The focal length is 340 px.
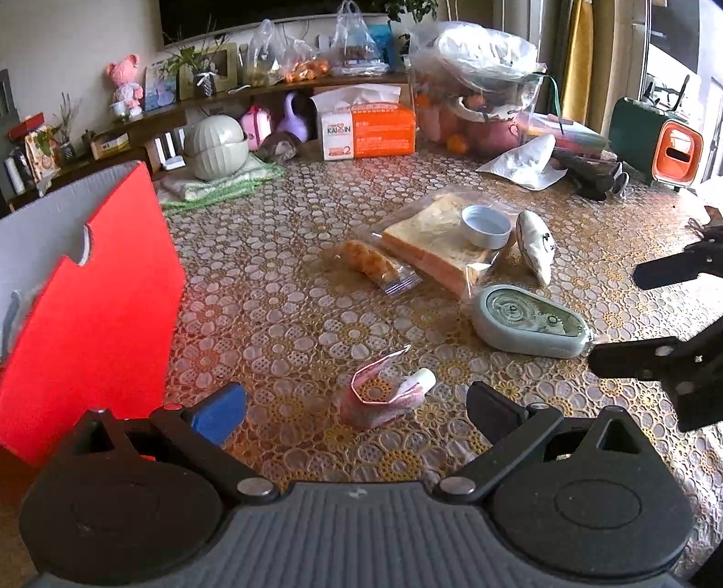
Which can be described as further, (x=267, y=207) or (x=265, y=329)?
(x=267, y=207)

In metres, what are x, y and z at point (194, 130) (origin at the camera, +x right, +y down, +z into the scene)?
(-0.211, -0.208, 0.366)

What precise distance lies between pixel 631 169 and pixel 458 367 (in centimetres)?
66.5

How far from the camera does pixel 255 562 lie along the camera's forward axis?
1.54 inches

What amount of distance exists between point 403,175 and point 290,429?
1.107 feet

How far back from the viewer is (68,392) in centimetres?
9.2

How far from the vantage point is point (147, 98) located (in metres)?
1.378

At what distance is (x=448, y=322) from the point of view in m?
0.222

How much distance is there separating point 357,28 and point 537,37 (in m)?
0.853

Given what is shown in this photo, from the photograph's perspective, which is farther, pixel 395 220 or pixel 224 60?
pixel 224 60

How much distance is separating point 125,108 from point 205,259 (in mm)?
1771

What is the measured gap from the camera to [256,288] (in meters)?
0.253

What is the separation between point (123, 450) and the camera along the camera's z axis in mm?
60

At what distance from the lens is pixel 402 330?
0.711 feet

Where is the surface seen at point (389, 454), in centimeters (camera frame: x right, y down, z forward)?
(1.4, 7.8, 15.5)

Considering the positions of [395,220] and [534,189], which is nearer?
[395,220]

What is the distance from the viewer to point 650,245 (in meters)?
0.300
